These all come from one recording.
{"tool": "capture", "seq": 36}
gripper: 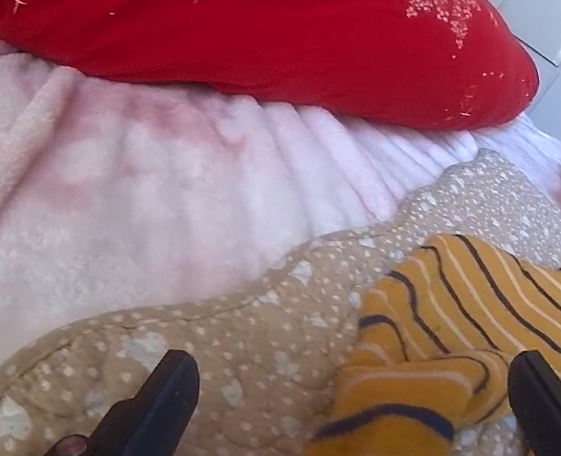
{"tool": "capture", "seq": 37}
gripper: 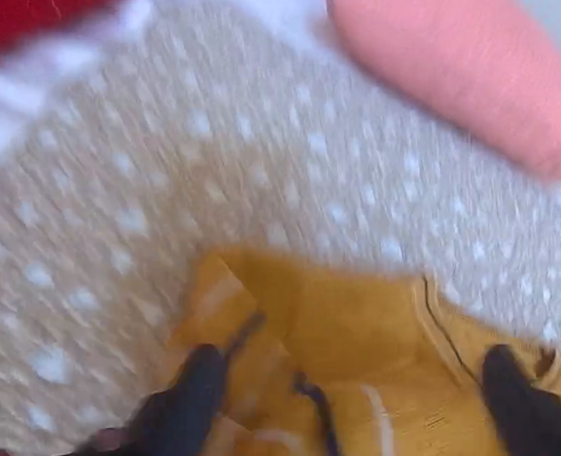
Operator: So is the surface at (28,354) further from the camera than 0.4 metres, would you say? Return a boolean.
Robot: False
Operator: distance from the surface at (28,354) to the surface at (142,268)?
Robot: Approximately 0.085 metres.
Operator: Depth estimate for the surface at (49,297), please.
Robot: Approximately 0.213 metres.
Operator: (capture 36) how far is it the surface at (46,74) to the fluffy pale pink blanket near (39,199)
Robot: Approximately 0.135 metres.
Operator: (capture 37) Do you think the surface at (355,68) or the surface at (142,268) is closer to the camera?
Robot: The surface at (142,268).
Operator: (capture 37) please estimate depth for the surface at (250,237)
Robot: Approximately 0.292 metres.
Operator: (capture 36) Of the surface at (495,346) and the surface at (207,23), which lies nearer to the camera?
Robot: The surface at (495,346).
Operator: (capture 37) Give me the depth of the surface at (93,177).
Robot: Approximately 0.269 metres.
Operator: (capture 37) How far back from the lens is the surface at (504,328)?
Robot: Approximately 0.331 metres.
